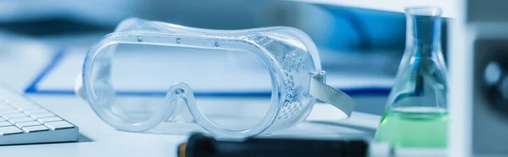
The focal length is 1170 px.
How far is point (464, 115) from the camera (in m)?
0.708
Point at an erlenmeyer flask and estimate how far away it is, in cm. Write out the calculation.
Pixel: (419, 86)
Endpoints: (411, 145), (427, 7)
Apparent size = sqrt((427 - 411)**2 + (145 - 7)**2) = 139 px
Real size ~ 10.9 cm
Distance from the camera = focal length * real size / apparent size = 1170 * 10.9 / 139 = 91.7 cm
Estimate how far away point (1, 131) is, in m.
0.891
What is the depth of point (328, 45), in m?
1.268
